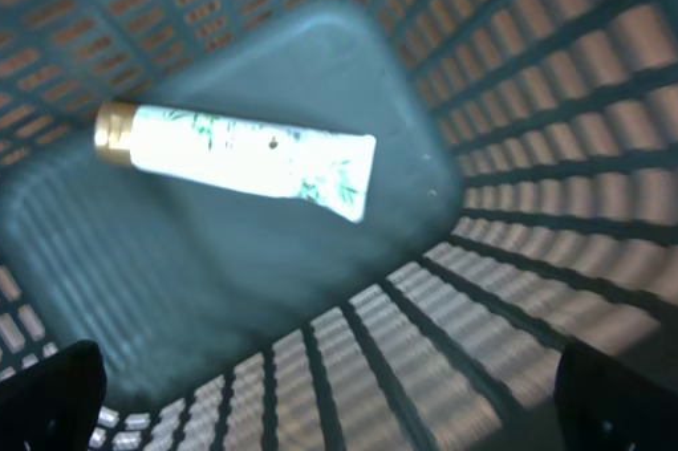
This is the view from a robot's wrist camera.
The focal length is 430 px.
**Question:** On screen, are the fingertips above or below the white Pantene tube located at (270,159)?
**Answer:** below

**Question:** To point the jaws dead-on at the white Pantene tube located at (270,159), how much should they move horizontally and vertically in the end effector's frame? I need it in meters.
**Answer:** left: 0.041 m / down: 0.037 m

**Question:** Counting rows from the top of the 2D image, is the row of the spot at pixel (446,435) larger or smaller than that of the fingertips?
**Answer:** larger

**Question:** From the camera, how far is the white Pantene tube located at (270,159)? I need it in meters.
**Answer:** around 0.334 m

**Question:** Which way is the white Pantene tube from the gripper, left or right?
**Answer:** left

